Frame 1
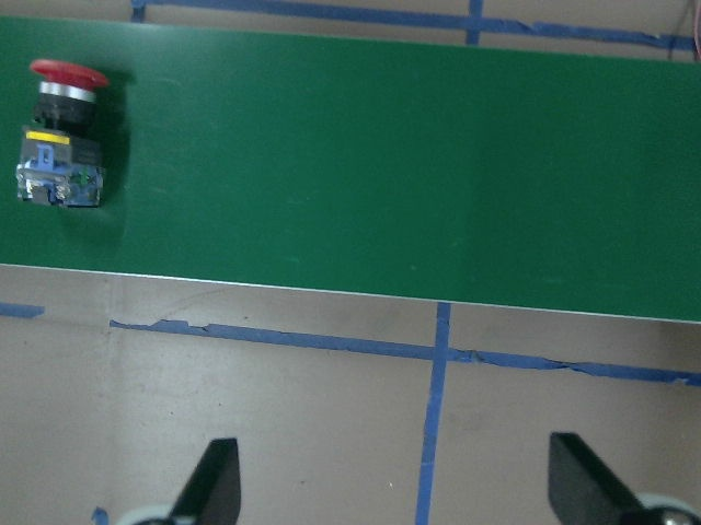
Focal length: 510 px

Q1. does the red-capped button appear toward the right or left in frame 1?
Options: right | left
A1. left

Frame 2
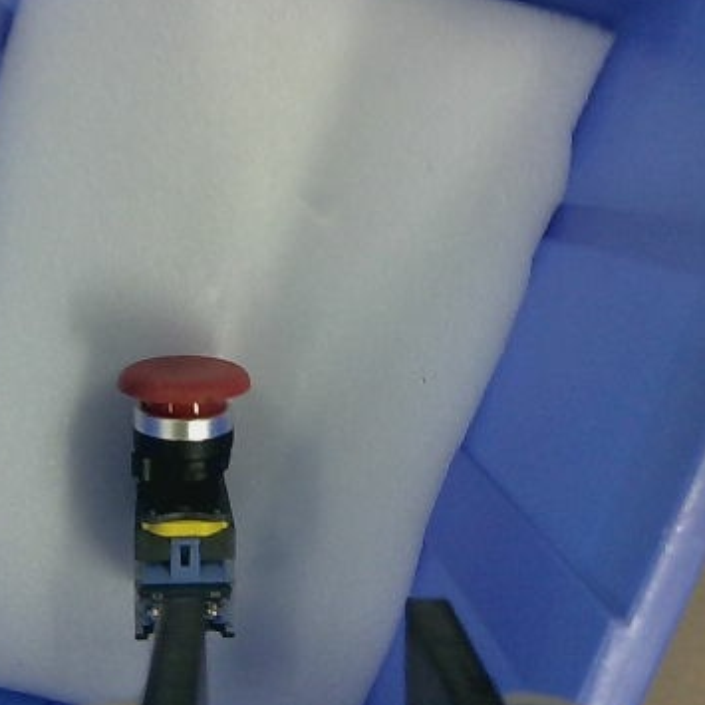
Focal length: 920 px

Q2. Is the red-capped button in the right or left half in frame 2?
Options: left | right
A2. left

